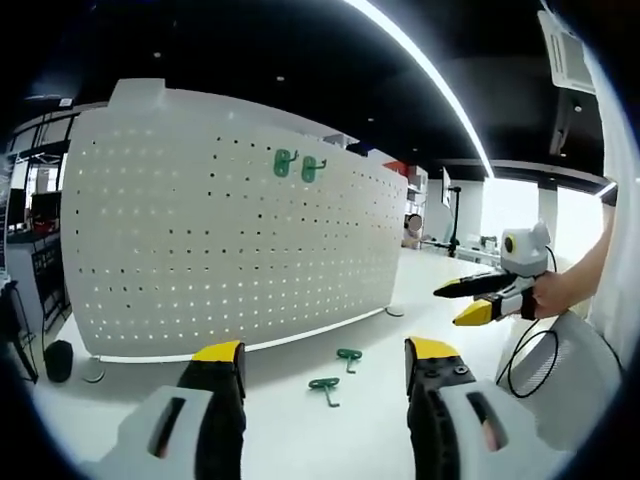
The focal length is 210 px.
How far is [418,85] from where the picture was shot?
201.2 centimetres

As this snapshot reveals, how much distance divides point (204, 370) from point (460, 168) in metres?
5.644

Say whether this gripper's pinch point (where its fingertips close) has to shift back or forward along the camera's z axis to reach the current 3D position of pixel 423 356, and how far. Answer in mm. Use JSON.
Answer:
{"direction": "back", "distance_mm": 47}

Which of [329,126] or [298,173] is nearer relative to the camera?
[298,173]

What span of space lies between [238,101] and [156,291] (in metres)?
3.054

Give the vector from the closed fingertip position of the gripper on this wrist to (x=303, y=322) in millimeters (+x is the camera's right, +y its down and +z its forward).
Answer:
(-35, 101, 265)

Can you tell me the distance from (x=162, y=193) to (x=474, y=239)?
13.665 feet

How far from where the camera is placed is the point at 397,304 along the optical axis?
61.0cm

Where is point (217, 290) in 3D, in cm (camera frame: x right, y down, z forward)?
(-15.4, 6.7, 27.7)

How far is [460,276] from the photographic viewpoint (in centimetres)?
102.1

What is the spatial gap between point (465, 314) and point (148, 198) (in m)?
0.404

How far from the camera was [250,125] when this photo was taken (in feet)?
0.851

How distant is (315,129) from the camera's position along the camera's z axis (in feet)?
10.234

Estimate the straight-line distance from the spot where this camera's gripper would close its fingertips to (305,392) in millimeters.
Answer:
201

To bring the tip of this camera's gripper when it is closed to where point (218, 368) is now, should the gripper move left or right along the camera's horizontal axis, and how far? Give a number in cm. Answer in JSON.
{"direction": "left", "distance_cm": 4.3}

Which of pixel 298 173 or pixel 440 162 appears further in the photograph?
pixel 440 162

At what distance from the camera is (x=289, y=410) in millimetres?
207

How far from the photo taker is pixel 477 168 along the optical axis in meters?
3.904

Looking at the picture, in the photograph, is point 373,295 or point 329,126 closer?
point 373,295

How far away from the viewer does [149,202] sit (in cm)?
19.7

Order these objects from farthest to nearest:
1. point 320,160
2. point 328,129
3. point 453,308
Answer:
point 328,129, point 453,308, point 320,160

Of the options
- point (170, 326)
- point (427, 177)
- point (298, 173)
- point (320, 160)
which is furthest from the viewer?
point (427, 177)

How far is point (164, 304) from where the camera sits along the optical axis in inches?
8.92

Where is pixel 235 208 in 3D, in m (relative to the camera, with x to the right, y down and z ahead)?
(-0.122, -0.050, 0.275)

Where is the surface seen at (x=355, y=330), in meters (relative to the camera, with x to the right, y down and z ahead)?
(0.073, 0.192, 0.441)

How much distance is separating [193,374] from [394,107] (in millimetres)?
3544

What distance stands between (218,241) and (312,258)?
16.8cm
